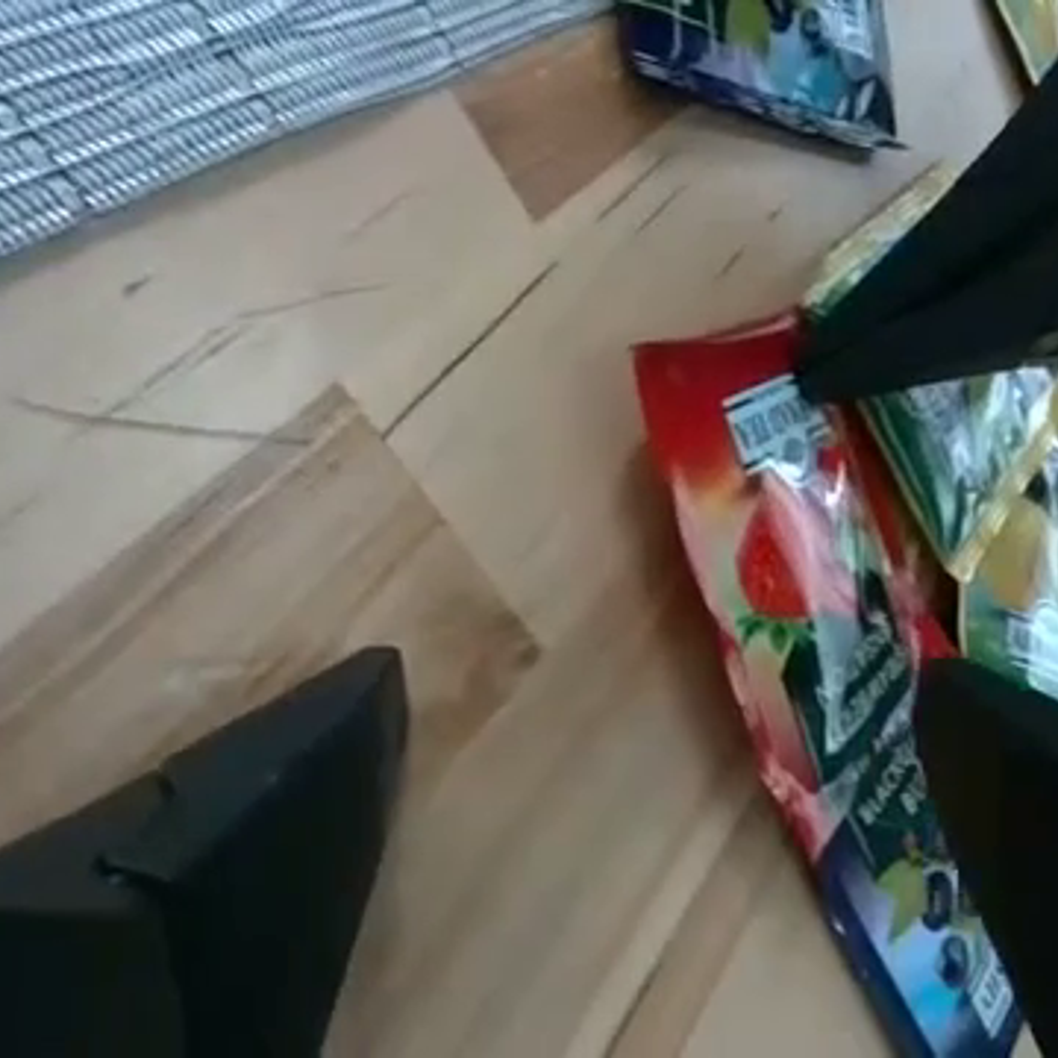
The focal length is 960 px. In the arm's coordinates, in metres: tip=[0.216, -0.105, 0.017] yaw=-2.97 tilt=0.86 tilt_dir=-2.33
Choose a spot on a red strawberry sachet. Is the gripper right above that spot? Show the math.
Red strawberry sachet: at (818, 662)
Going straight down, the gripper lands at: (561, 697)
Gap right in the image ≈ 0.049 m
Gap up in the image ≈ 0.004 m
Image right, in the arm's axes = (cos(yaw), sin(yaw)) = (cos(-2.97), sin(-2.97)) = (-0.985, -0.171)
Image up, in the arm's axes = (-sin(yaw), cos(yaw)) = (0.171, -0.985)
Move = gap right × image right + gap up × image up = 0.049 × (-0.985, -0.171) + 0.004 × (0.171, -0.985) = (-0.048, -0.012) m
Target = tip + move = (0.216, -0.105) + (-0.048, -0.012) = (0.168, -0.117) m
Distance to move = √((-0.048)² + (-0.012)²) = 0.049 m
Lined up (within 0.02 m)? 0.049 ≥ 0.02, so no
